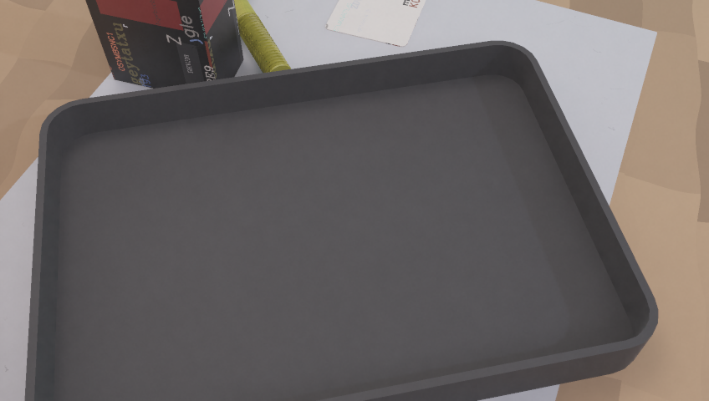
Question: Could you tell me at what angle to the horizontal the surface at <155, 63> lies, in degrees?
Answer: about 90°

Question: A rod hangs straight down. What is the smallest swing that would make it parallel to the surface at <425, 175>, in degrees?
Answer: about 90°

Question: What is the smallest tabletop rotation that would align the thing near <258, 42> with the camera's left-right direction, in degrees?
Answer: about 63°

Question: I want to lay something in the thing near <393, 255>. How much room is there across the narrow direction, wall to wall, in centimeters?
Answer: about 18.7 cm

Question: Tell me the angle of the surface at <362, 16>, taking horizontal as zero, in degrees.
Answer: about 0°

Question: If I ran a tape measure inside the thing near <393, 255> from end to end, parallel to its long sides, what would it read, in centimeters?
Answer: about 26.4 cm

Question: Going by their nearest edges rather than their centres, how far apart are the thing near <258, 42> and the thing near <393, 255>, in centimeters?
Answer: about 1.0 cm

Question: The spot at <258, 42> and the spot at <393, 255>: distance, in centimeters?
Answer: about 15.8 cm

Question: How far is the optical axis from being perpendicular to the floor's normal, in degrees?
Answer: about 54°

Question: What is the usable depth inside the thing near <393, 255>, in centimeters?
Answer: about 2.3 cm

